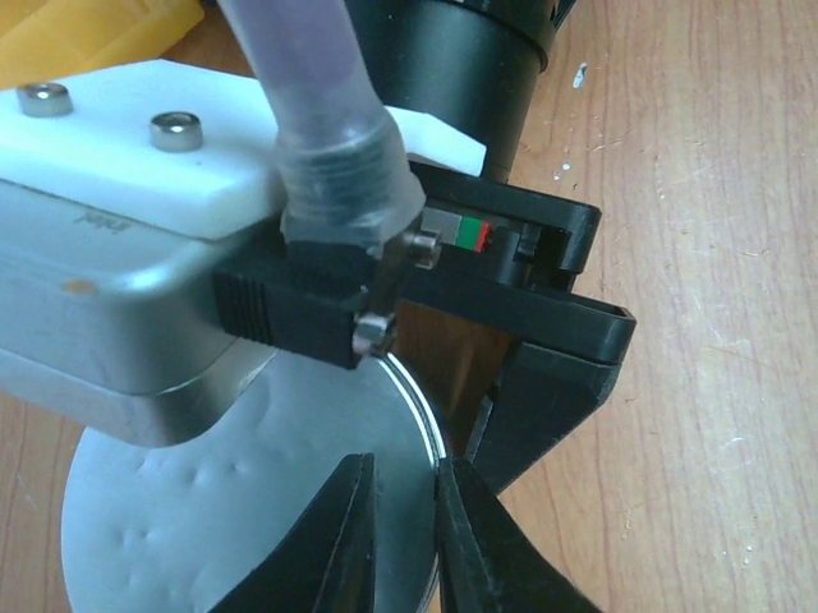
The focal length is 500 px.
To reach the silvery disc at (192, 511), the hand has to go left.
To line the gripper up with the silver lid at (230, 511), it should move 3.6 centimetres left and 0.8 centimetres down.
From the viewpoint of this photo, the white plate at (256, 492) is 10.0 centimetres away.
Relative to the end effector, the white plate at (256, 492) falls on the left.
